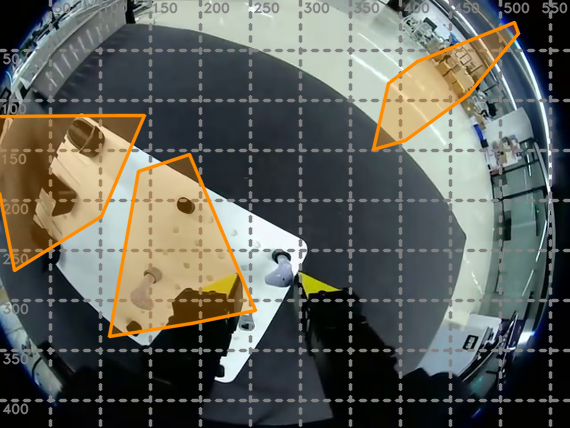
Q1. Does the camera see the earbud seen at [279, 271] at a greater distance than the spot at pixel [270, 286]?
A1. no

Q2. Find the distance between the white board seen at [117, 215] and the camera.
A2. roughly 12 centimetres

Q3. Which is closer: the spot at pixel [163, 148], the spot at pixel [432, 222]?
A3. the spot at pixel [163, 148]

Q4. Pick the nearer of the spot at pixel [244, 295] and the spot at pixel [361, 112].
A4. the spot at pixel [244, 295]

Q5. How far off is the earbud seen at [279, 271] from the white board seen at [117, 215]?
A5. roughly 14 centimetres

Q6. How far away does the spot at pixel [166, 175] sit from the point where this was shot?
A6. roughly 13 centimetres

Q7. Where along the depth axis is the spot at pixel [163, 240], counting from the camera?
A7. roughly 12 centimetres

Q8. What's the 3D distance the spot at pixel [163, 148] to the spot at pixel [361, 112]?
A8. roughly 22 centimetres

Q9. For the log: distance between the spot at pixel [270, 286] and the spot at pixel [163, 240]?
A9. roughly 9 centimetres

